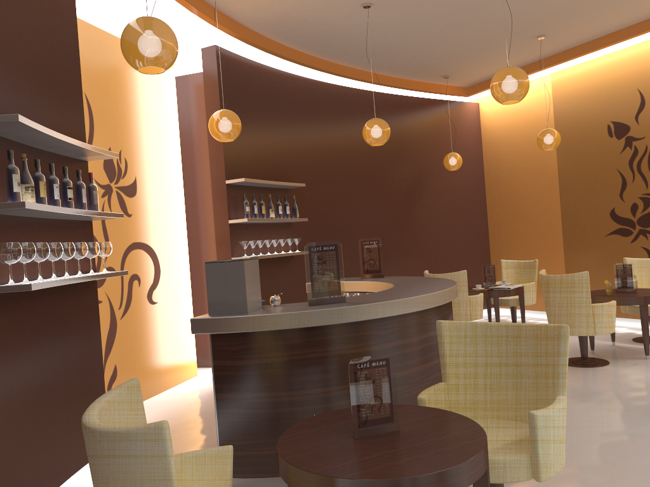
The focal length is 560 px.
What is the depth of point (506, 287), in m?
7.78
